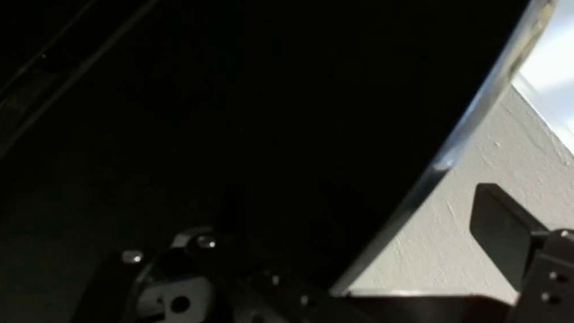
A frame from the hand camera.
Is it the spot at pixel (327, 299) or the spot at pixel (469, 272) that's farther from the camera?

spot at pixel (469, 272)

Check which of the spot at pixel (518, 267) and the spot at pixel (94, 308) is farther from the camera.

spot at pixel (518, 267)

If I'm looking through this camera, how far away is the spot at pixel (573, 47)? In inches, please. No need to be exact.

33

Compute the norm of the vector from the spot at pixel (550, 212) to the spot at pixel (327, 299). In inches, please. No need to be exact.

19

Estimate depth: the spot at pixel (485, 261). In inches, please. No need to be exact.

19

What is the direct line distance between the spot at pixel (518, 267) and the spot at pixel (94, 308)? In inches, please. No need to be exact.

5

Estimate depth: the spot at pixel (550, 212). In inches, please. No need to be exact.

19

